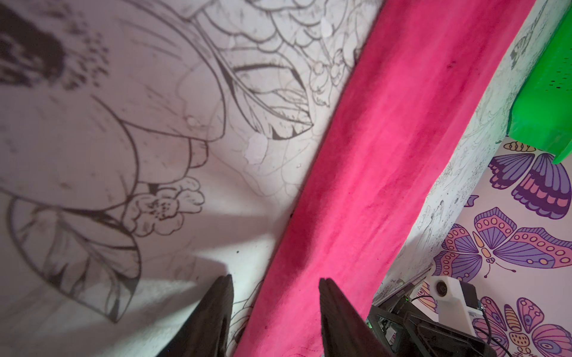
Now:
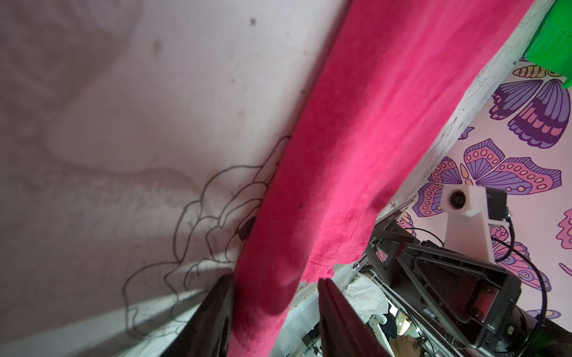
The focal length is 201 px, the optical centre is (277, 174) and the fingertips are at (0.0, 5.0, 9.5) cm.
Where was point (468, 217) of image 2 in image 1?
[451, 304]
